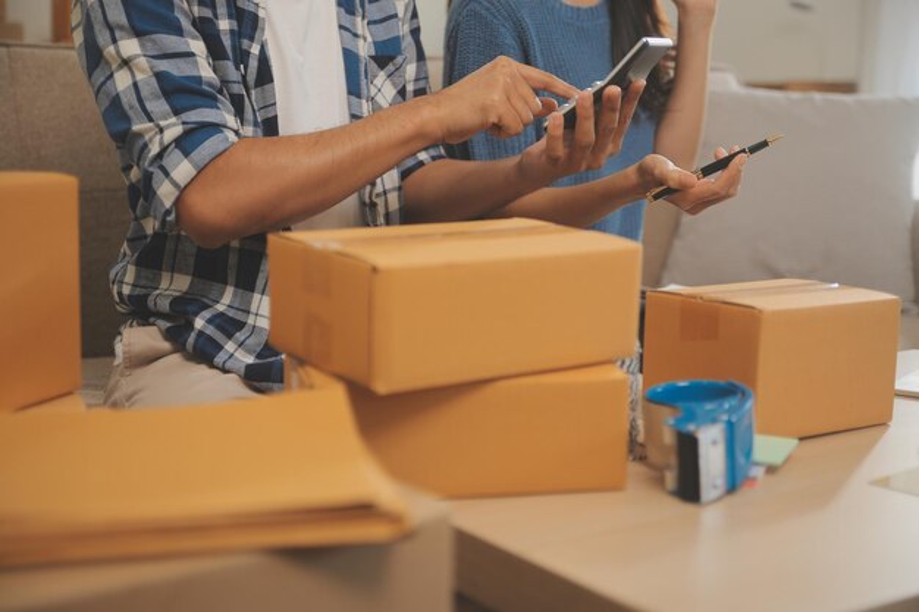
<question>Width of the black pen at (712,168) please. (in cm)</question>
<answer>Something like 1.0 centimetres.</answer>
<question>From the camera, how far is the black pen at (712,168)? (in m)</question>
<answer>About 1.634 metres.</answer>
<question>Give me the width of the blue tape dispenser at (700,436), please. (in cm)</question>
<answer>About 8.2 centimetres across.</answer>
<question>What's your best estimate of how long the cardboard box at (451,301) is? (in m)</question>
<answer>Looks like 0.270 metres.</answer>
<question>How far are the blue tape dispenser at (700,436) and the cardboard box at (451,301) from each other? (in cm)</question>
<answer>Somewhere around 22.3 centimetres.</answer>
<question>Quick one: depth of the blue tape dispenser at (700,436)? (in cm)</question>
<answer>It's roughly 129.8 centimetres from the lens.</answer>
